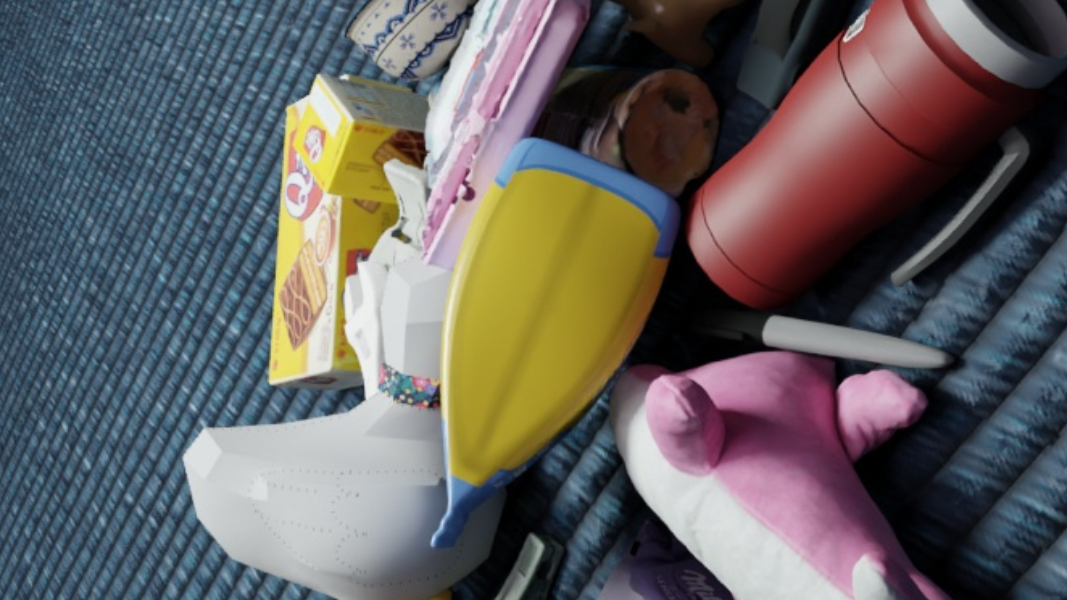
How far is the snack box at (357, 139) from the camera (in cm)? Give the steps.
Opposite edges: (294, 130), (421, 130)
True size across the line of sight ≈ 9.3 cm
Size in the image = 421 - 294 = 127 px
Focal length ≈ 1480 px
Distance from the camera = focal length * true size / size in the image = 1480 * 9.3 / 127 = 108.4 cm
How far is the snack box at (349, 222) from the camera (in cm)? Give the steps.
Opposite edges: (359, 77), (333, 387)
True size across the line of sight ≈ 24.4 cm
Size in the image = sqrt((359 - 333)^2 + (387 - 77)^2) = 311 px
Distance from the camera = focal length * true size / size in the image = 1480 * 24.4 / 311 = 116.1 cm
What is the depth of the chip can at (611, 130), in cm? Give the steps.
Opposite edges: (558, 81), (716, 149)
True size across the line of sight ≈ 10.8 cm
Size in the image = sqrt((716 - 558)^2 + (149 - 81)^2) = 172 px
Distance from the camera = focal length * true size / size in the image = 1480 * 10.8 / 172 = 92.9 cm
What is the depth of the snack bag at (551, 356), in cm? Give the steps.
Opposite edges: (606, 165), (440, 547)
True size across the line of sight ≈ 22.3 cm
Size in the image = sqrt((606 - 440)^2 + (547 - 165)^2) = 417 px
Distance from the camera = focal length * true size / size in the image = 1480 * 22.3 / 417 = 79.1 cm
